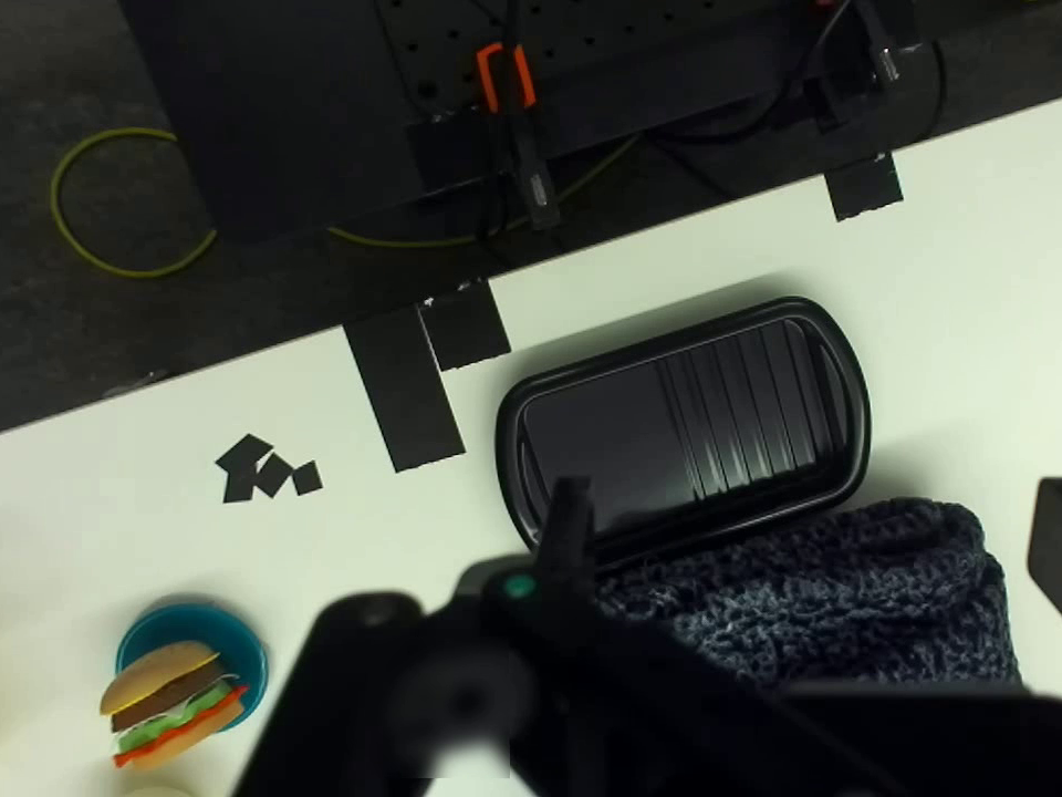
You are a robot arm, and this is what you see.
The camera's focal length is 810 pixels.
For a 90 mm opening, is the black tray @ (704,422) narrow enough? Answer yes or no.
No.
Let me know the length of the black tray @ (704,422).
266 mm.
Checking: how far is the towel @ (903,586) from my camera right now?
516 mm.
